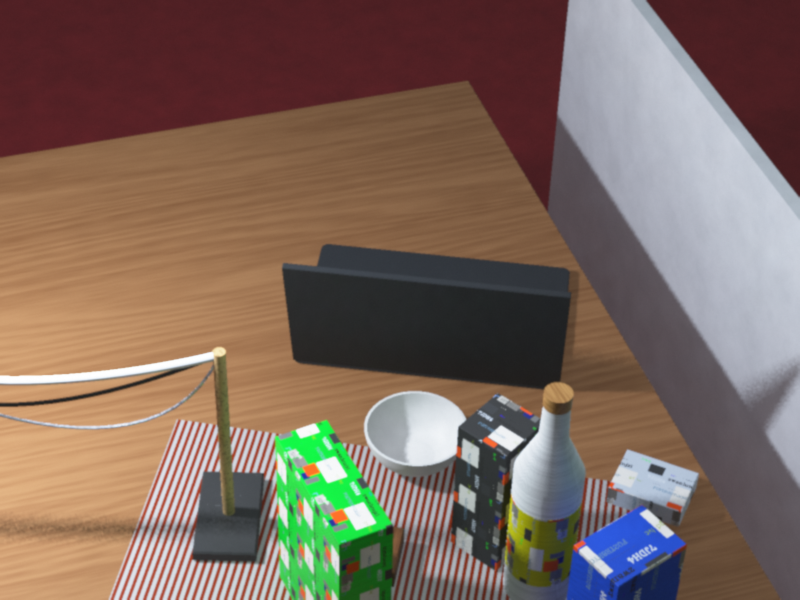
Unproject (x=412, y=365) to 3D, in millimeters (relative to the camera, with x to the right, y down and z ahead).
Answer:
(16, 82, 2216)

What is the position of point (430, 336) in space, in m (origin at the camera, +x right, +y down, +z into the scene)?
(0.037, 0.045, 2.152)

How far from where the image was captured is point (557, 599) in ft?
6.415

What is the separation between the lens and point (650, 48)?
8.020ft

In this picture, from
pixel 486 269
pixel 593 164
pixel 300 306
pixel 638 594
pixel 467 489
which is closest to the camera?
pixel 638 594

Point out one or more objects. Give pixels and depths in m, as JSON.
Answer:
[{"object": "box", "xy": [329, 521], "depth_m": 1.748}, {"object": "bottle", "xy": [545, 506], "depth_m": 1.845}]

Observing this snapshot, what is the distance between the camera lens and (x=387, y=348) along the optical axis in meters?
2.189

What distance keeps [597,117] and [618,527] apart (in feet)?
3.296

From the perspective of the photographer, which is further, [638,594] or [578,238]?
[578,238]

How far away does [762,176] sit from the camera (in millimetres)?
2189

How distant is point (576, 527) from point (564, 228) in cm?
108.6

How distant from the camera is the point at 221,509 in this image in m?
2.039

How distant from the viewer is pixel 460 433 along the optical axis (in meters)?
1.907

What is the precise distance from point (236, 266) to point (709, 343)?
66.0 cm

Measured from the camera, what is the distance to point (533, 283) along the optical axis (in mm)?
2358

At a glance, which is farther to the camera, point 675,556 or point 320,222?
point 320,222

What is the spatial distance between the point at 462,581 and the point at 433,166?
2.535ft

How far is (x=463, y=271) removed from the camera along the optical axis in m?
2.373
